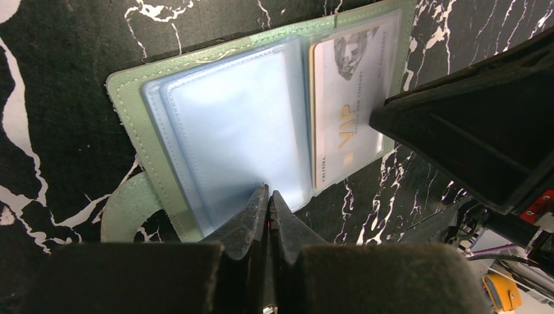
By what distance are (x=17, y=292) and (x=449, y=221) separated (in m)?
0.427

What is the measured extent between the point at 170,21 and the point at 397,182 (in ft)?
0.706

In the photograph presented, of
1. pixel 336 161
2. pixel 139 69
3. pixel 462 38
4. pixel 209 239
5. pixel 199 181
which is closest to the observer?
pixel 209 239

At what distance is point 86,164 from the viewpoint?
4.22 inches

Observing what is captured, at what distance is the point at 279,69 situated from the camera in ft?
0.425

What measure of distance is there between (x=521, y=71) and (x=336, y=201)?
12.8 cm

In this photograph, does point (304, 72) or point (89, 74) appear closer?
point (89, 74)

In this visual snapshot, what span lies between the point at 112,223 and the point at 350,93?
0.133m

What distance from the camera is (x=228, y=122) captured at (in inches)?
4.96

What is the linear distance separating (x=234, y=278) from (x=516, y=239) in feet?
1.611

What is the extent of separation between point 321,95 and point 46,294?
0.437 feet

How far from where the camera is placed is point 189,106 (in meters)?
0.114

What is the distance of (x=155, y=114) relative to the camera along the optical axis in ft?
0.357

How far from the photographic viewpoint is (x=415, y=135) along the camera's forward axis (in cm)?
15.4

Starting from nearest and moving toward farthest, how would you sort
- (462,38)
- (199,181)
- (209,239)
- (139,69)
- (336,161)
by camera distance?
(209,239), (139,69), (199,181), (336,161), (462,38)

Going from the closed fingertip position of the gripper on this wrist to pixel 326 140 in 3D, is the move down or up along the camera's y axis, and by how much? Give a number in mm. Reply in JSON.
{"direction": "up", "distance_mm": 29}

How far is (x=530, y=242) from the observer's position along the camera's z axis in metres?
0.371

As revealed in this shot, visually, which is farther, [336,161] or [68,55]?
[336,161]

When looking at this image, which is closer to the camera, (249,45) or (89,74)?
(89,74)

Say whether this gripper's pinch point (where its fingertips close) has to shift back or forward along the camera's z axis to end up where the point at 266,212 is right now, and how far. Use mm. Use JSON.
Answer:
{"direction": "back", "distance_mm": 37}

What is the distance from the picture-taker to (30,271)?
0.371ft

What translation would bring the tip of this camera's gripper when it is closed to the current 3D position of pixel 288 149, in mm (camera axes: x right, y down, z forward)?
(11, -23, 2)

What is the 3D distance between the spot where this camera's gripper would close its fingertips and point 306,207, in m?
0.050

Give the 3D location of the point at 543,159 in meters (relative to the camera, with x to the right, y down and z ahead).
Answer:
(0.108, 0.000, 0.111)

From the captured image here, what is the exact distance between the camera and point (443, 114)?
0.139 metres

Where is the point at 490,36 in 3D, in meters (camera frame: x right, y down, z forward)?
(0.174, -0.098, 0.222)

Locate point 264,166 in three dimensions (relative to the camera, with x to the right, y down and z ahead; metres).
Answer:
(-0.004, 0.003, 0.147)
